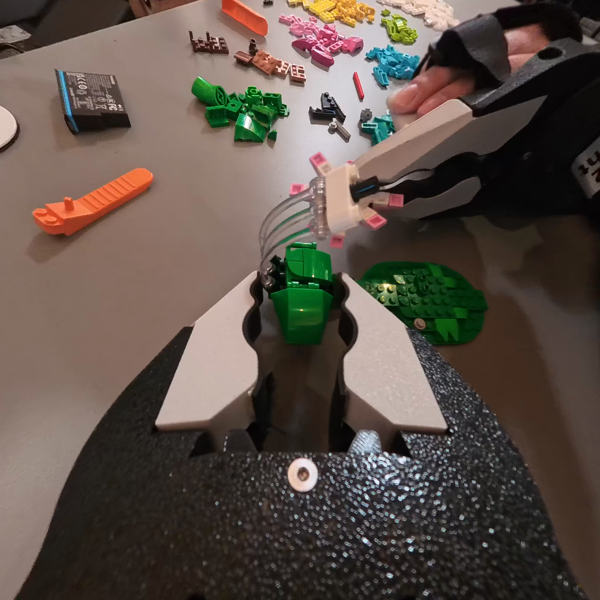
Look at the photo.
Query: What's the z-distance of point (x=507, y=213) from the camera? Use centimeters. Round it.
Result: About 25 cm
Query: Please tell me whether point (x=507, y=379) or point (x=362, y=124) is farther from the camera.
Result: Point (x=362, y=124)
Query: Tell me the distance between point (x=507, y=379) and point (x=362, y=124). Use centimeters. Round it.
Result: About 26 cm
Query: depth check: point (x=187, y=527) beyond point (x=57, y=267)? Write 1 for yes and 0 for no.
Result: 0
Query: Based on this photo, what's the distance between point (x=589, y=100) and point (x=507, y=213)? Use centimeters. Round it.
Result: About 13 cm
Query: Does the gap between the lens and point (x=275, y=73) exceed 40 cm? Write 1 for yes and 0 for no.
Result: 0
